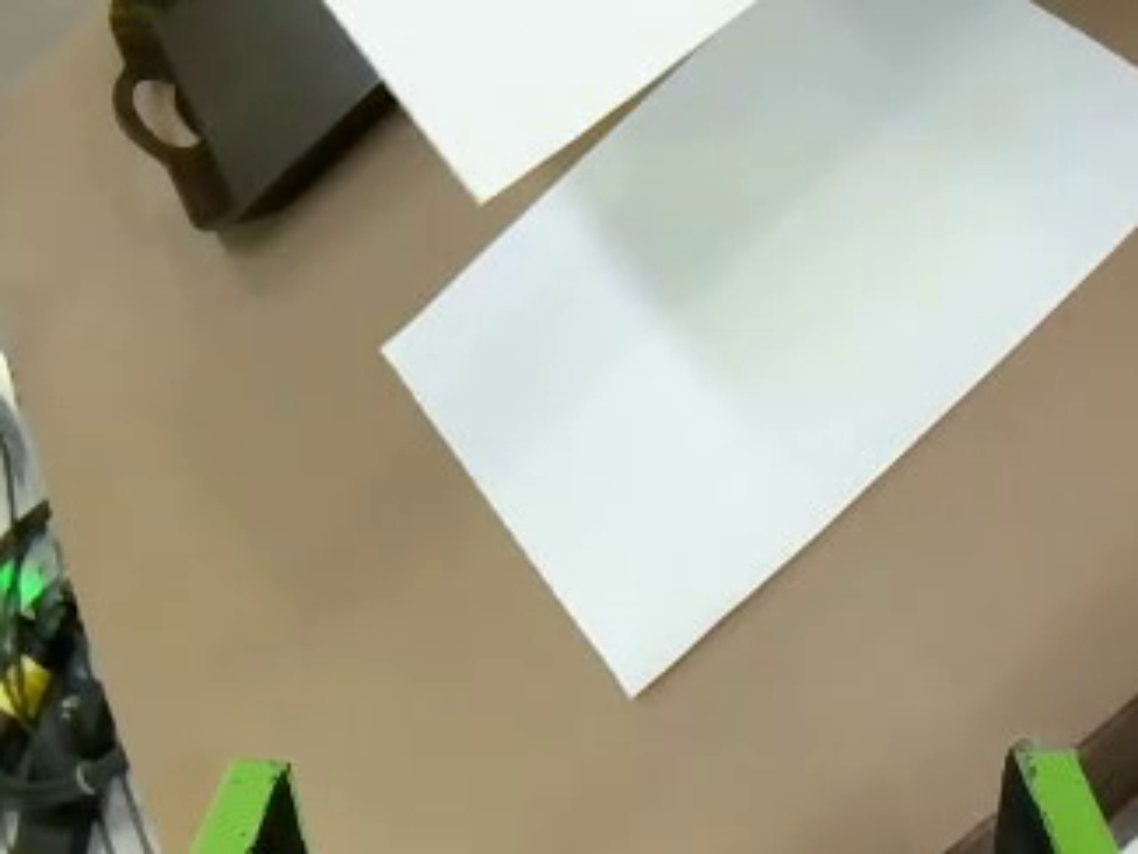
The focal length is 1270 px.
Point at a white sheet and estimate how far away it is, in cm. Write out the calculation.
Location: (821, 232)
Opposite edges: (507, 527), (1050, 16)
Size in pixels = sqrt((1050 - 507)**2 + (527 - 16)**2) = 746 px
True size ~ 29.4 cm
Distance from the camera = focal length * true size / size in pixels = 1270 * 29.4 / 746 = 50.1 cm
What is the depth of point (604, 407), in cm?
48.7
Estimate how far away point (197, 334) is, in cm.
61.5
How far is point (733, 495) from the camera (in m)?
0.45
